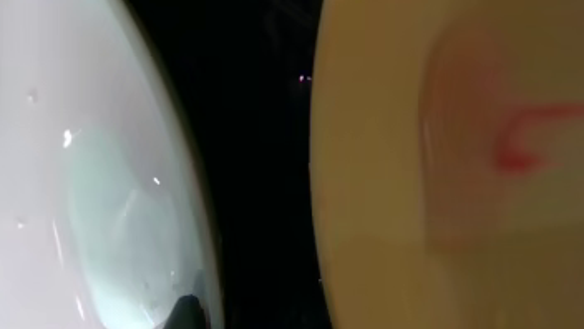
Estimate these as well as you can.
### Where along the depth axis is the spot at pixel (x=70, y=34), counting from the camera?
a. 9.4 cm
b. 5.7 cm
a

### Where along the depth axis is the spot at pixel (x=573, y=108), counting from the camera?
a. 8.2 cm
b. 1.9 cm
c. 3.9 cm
a

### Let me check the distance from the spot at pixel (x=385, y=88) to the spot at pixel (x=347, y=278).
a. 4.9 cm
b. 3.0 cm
b

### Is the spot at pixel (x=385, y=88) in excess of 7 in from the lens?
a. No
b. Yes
a

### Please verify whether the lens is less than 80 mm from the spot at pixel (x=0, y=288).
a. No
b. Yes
a

